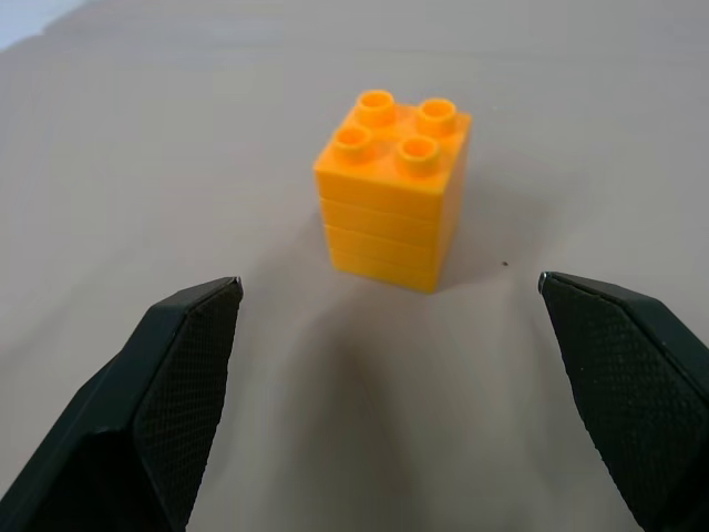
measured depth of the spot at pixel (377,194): 11.3 cm
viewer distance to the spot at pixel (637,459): 6.7 cm
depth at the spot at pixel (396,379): 11.6 cm
